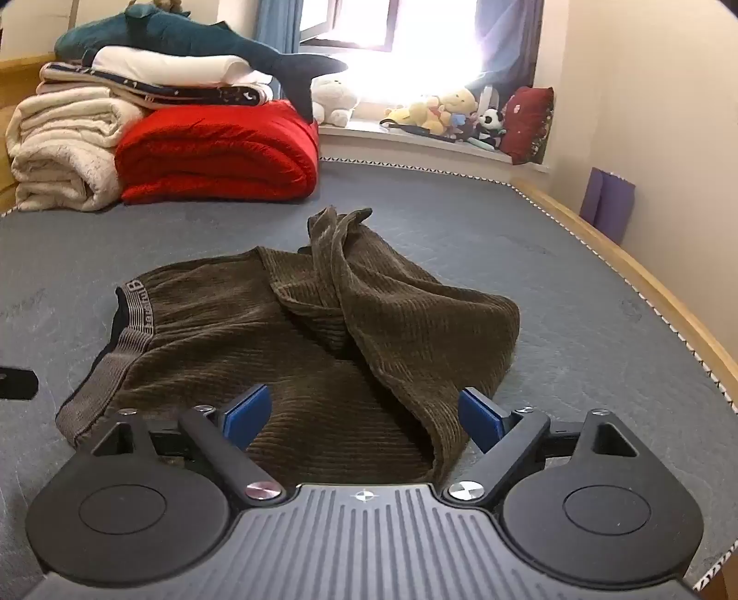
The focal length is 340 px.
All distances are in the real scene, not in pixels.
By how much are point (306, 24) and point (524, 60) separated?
1.229 m

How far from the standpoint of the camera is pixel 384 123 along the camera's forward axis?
1.576 meters

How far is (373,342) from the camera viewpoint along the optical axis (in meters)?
0.371

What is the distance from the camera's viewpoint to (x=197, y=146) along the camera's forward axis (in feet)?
2.406

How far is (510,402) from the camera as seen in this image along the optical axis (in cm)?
39.4

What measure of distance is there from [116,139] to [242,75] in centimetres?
41.1

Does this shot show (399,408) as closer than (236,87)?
Yes

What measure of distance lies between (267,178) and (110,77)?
0.660m

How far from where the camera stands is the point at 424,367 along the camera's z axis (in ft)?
1.255

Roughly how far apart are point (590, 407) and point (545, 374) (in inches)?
3.34

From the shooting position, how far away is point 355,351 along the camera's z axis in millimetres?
398

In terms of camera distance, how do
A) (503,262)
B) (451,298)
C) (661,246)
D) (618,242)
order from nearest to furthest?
(451,298) < (503,262) < (661,246) < (618,242)

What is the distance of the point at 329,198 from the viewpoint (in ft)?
3.104

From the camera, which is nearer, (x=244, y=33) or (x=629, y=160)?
(x=629, y=160)

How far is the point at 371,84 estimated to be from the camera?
184.8 centimetres

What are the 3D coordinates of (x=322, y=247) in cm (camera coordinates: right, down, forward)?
(-6.5, -8.7, 50.3)

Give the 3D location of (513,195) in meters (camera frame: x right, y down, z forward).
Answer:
(0.615, -0.465, 1.307)

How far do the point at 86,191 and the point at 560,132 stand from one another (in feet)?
6.127

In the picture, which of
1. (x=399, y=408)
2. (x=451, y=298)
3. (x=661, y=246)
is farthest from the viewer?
(x=661, y=246)

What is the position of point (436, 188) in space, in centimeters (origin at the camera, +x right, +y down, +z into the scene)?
(25.3, -42.8, 118.4)

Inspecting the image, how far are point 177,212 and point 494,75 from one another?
168.5 cm

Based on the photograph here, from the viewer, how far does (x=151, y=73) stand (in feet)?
2.339

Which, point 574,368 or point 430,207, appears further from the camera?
point 430,207
